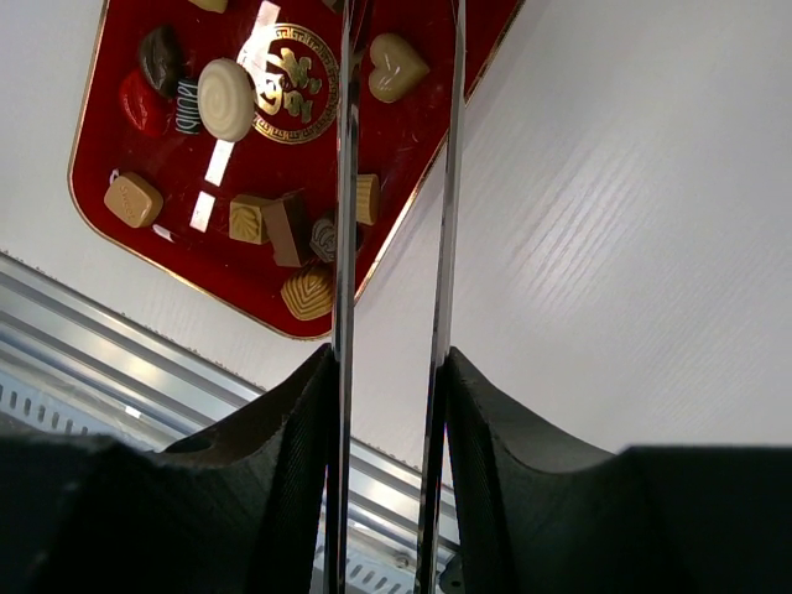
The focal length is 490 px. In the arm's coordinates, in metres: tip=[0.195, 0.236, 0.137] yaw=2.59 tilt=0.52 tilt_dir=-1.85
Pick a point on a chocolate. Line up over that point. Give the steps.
Chocolate: at (161, 56)
Where the gripper would land: (428, 248)
Offset right in the image ≈ -0.129 m
Offset up in the image ≈ 0.095 m
Image right, in the arm's axes = (cos(yaw), sin(yaw)) = (cos(2.59), sin(2.59)) = (-0.852, 0.524)
Image up, in the arm's axes = (-sin(yaw), cos(yaw)) = (-0.524, -0.852)
Move = offset right × image right + offset up × image up = -0.129 × (-0.852, 0.524) + 0.095 × (-0.524, -0.852) = (0.060, -0.149) m
New position = tip + move = (0.195, 0.236) + (0.060, -0.149) = (0.255, 0.087) m
Distance to move = √(0.060² + (-0.149)²) = 0.161 m
Lined up already (within 0.02 m)? 0.161 ≥ 0.02, so no
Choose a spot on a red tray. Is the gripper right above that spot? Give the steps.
Red tray: at (402, 135)
Where the gripper would land: (428, 248)
Offset right in the image ≈ -0.014 m
Offset up in the image ≈ 0.059 m
Image right, in the arm's axes = (cos(yaw), sin(yaw)) = (cos(2.59), sin(2.59)) = (-0.852, 0.524)
Image up, in the arm's axes = (-sin(yaw), cos(yaw)) = (-0.524, -0.852)
Move = offset right × image right + offset up × image up = -0.014 × (-0.852, 0.524) + 0.059 × (-0.524, -0.852) = (-0.019, -0.058) m
New position = tip + move = (0.195, 0.236) + (-0.019, -0.058) = (0.176, 0.178) m
Distance to move = √((-0.019)² + (-0.058)²) = 0.061 m
Lined up (within 0.02 m)? 0.061 ≥ 0.02, so no
